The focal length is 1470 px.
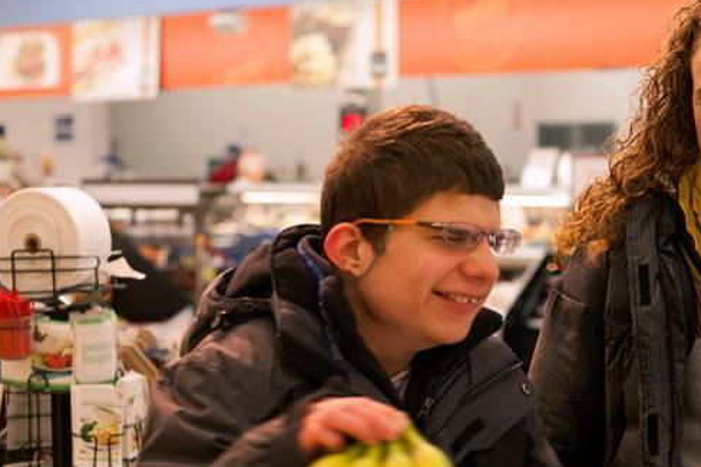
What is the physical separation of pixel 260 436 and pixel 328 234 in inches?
14.5

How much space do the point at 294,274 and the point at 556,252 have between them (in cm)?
78

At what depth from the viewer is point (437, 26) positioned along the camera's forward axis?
33.2ft

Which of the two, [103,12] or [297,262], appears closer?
[297,262]

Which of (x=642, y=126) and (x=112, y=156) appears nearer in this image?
(x=642, y=126)

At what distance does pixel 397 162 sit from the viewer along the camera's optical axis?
1.69 m

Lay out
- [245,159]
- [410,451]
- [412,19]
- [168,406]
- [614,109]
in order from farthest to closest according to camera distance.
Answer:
[614,109], [245,159], [412,19], [168,406], [410,451]

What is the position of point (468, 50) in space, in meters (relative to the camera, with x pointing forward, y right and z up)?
(10.05, 0.80, 1.25)

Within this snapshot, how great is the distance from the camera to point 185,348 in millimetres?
1844

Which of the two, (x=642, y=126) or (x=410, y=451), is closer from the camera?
(x=410, y=451)

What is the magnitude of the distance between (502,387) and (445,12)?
8495 mm

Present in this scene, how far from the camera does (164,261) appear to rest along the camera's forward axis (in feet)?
37.8

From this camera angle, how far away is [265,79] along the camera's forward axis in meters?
10.9

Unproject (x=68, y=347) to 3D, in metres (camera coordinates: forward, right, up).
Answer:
(3.14, -0.60, -0.24)

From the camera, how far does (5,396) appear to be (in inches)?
131

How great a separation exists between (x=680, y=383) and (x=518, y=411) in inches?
16.6

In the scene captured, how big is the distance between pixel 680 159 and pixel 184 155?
59.9 ft

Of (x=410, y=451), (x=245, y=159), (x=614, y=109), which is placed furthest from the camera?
(x=614, y=109)

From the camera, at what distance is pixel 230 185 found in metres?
11.5

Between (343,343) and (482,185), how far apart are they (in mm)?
248

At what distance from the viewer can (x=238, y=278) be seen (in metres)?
1.77

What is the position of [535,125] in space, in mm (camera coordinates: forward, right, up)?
(17156, 2167, 1270)

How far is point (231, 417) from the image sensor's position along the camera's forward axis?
5.25 ft
